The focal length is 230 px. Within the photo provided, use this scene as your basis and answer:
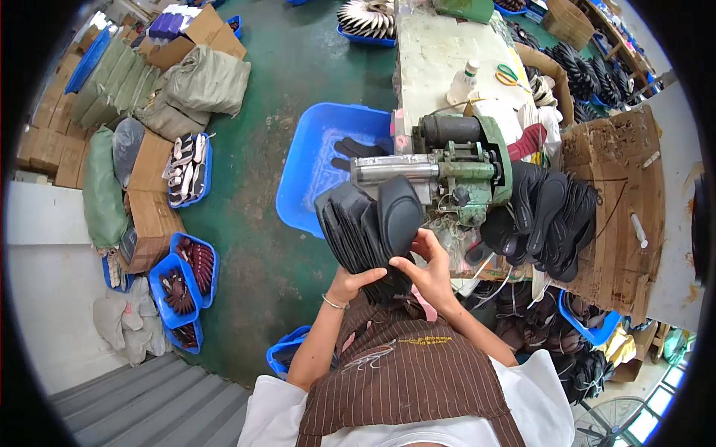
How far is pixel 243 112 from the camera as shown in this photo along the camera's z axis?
5.023ft

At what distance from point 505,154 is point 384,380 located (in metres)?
0.545

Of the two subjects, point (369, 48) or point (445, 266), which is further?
point (369, 48)

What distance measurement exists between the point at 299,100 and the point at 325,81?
0.245 metres

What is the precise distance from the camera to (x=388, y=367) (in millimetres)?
239

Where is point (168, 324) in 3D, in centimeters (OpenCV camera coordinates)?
(-146.6, 73.0, 120.2)

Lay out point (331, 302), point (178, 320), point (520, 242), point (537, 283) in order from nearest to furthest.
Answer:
point (331, 302)
point (520, 242)
point (537, 283)
point (178, 320)

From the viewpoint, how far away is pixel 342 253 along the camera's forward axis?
0.327 m

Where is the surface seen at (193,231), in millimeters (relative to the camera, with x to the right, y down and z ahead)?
(-1371, 11, 1546)

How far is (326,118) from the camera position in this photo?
97.6cm

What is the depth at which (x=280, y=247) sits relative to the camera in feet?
4.944

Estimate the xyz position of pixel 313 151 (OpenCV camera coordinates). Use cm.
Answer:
(-21.9, -37.9, 104.8)

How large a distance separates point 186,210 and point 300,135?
137.5 cm

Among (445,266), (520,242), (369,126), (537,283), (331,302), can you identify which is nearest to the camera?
(445,266)

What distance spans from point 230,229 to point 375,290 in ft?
5.109

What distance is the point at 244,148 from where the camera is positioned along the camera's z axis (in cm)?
152.7

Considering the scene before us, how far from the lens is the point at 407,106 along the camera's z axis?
0.719 m

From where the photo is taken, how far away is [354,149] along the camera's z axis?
1.064 metres

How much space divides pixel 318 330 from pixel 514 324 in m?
1.313

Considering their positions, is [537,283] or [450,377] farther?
[537,283]

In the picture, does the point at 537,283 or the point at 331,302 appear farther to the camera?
the point at 537,283

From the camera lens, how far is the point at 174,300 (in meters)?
1.302

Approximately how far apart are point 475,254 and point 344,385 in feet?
1.992
